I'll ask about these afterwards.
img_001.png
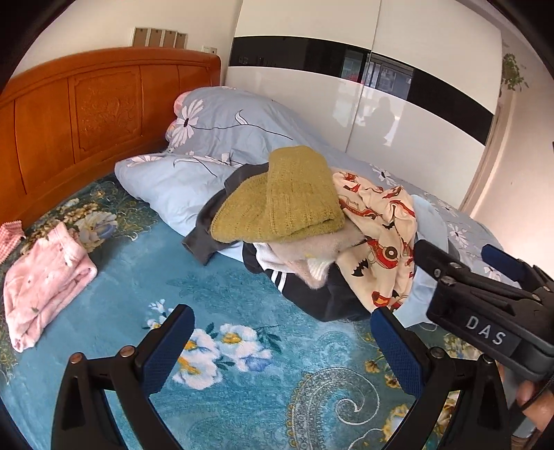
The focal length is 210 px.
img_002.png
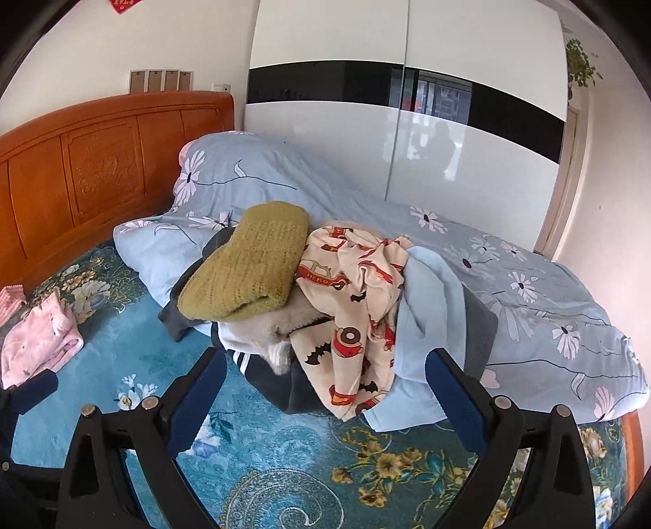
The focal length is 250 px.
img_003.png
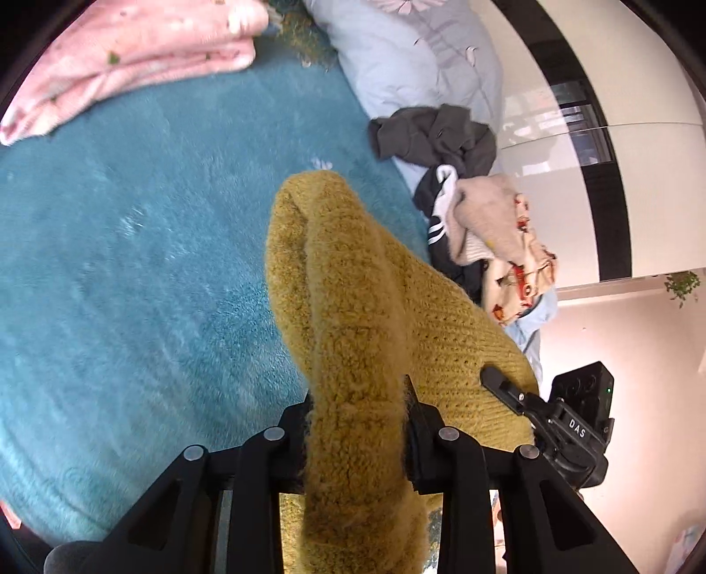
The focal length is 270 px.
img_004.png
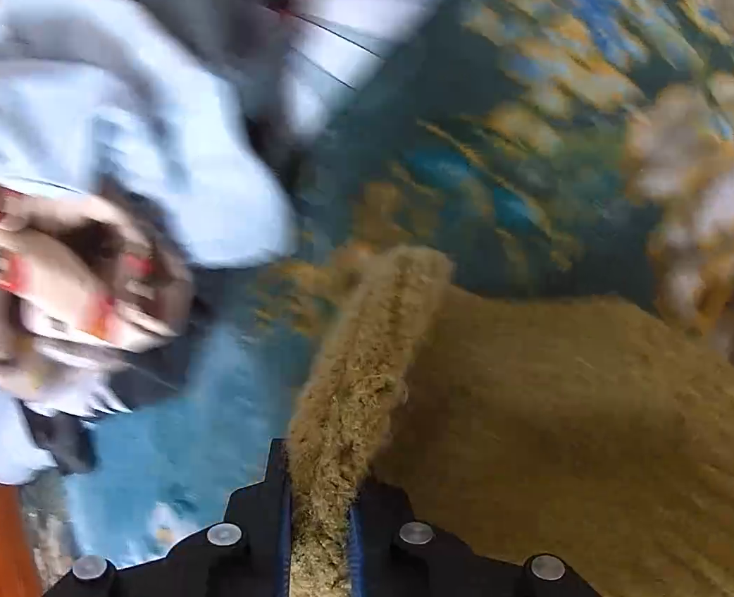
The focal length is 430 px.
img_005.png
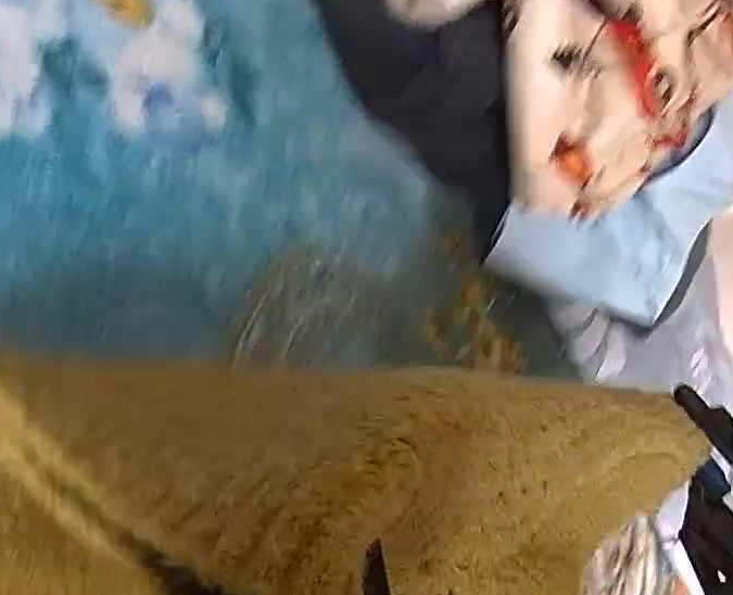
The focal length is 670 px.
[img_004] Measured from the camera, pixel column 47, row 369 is 11 in away.
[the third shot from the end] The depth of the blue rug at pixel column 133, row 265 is 6 in.
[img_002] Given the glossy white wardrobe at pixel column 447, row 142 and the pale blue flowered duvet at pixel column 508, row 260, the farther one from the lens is the glossy white wardrobe.
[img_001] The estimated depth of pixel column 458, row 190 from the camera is 47 in.
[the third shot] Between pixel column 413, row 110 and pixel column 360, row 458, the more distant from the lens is pixel column 413, row 110.
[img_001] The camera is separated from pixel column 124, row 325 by 11 in.
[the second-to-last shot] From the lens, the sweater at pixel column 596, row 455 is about 5 in away.
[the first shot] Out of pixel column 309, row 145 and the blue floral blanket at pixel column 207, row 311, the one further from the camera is pixel column 309, row 145.
